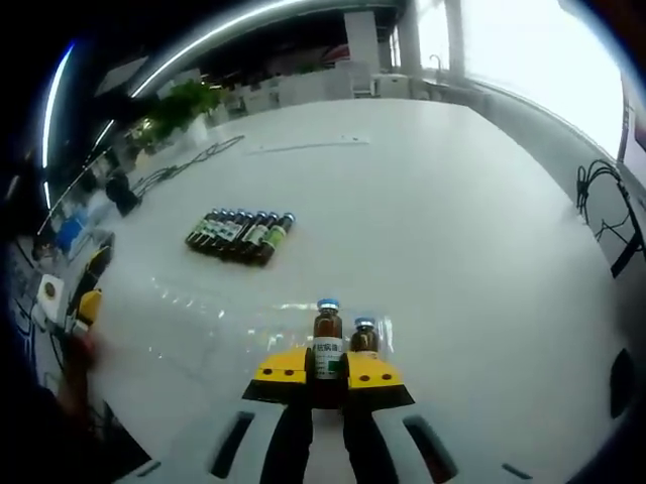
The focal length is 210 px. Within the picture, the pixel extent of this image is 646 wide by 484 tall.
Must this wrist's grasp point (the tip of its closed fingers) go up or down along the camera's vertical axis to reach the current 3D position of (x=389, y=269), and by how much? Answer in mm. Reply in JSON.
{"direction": "up", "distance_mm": 37}

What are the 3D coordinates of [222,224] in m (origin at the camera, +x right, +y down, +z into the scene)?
(-0.145, -0.032, 0.248)

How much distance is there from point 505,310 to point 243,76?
5.39 metres

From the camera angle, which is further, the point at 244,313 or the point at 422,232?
the point at 422,232

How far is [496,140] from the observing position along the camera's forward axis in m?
0.40

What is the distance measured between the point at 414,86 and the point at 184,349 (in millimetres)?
2876

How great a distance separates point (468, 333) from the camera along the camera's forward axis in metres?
0.14

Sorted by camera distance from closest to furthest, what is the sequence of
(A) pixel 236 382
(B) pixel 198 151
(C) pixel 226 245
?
(A) pixel 236 382, (C) pixel 226 245, (B) pixel 198 151

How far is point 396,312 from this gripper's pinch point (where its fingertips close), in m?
0.05

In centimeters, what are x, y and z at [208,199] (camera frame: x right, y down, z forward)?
(-23.4, -9.3, 33.9)

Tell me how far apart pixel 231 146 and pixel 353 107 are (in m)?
0.46

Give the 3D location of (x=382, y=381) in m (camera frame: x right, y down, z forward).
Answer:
(0.019, 0.054, 0.074)

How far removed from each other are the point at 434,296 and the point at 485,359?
7.2 centimetres

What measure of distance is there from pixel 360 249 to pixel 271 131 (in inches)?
22.10

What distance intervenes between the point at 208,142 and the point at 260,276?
829 mm

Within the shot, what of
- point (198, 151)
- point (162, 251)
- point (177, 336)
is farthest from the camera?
point (198, 151)

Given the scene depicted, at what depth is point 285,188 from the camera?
31.1cm

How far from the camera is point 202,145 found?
69.3cm

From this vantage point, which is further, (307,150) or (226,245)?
(307,150)

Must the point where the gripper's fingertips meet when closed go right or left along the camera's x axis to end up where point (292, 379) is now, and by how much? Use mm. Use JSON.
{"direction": "left", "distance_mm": 28}

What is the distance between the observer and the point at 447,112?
0.58 m

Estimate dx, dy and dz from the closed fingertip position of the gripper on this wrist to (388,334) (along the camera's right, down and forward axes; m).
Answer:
(0.029, 0.009, 0.023)

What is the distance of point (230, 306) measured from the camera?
0.18 meters

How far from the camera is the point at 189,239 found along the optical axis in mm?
243

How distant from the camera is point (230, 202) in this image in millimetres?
313

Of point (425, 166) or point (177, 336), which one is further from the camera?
point (425, 166)

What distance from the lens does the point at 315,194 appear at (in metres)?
0.29
